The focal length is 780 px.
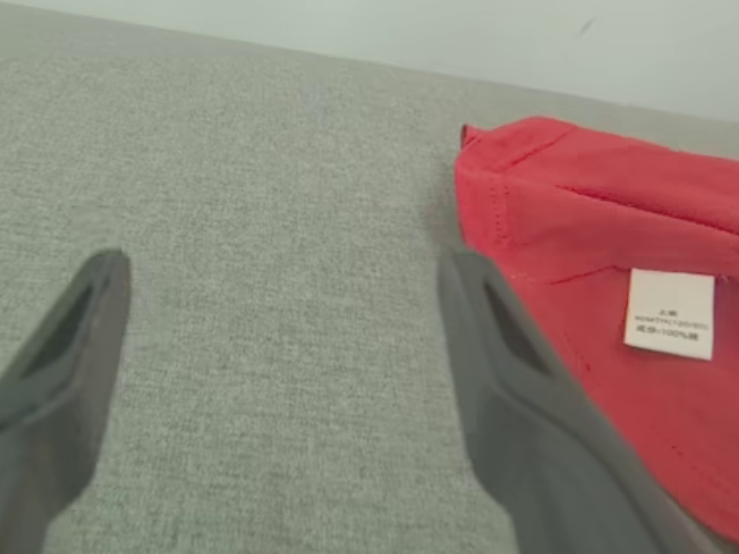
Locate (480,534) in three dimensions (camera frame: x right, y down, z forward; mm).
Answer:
(28, 66, 200)

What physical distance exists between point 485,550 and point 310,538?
4.4 cm

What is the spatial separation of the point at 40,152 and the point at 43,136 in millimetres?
13

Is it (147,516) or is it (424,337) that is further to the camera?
(424,337)

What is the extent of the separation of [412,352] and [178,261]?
8.2 centimetres

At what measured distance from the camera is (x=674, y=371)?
0.248 metres

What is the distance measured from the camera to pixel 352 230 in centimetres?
28.1

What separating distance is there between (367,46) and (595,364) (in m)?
0.434

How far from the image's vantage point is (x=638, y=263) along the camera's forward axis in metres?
0.266

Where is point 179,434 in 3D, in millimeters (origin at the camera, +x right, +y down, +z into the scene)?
(-50, 42, 198)

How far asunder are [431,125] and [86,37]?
18.9 cm

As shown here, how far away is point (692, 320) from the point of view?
255 mm

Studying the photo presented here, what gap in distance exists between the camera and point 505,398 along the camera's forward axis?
0.273 ft

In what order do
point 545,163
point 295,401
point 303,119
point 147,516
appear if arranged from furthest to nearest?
point 303,119 → point 545,163 → point 295,401 → point 147,516

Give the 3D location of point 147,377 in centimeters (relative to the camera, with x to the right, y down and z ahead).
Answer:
(-6.2, 2.8, 20.8)

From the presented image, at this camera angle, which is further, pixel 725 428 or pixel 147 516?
pixel 725 428

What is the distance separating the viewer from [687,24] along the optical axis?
24.97 inches

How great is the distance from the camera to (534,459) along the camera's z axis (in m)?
0.079

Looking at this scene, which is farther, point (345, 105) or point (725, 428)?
point (345, 105)

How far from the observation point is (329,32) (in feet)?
1.996

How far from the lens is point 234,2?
58.5 cm

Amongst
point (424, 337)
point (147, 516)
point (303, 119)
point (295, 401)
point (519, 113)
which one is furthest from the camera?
point (519, 113)

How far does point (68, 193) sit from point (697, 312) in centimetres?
21.6
